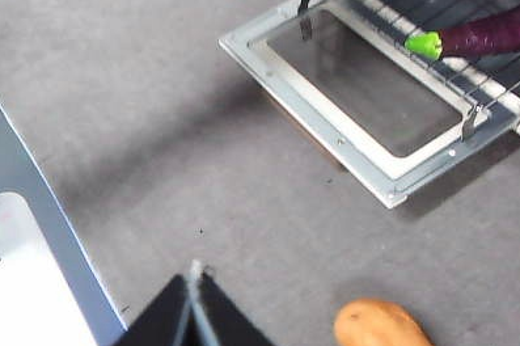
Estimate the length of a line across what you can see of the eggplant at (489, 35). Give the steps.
Real span ≈ 3.5 cm
Opposite edges: (484, 17), (495, 53)
Span in the image = √((495 − 484)² + (53 − 17)²) = 38 px
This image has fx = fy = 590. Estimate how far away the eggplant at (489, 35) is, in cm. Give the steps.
Depth = focal length × real span ÷ span in the image = 590 × 3.5 ÷ 38 = 54.3 cm
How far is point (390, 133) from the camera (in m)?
0.635
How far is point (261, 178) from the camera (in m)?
0.631
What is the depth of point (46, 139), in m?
0.710
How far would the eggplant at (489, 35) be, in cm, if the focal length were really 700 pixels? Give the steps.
Depth = focal length × real span ÷ span in the image = 700 × 3.5 ÷ 38 = 64.5 cm
